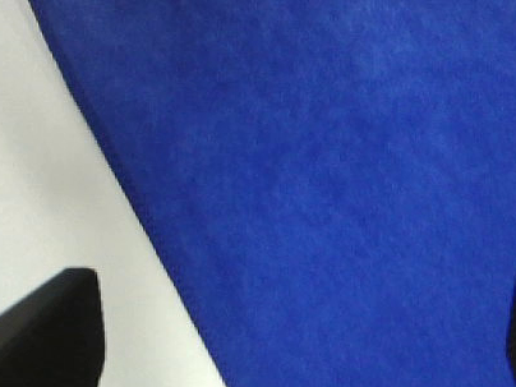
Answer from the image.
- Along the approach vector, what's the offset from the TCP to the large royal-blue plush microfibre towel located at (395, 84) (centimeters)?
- approximately 21.7 cm
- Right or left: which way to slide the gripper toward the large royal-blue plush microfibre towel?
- right
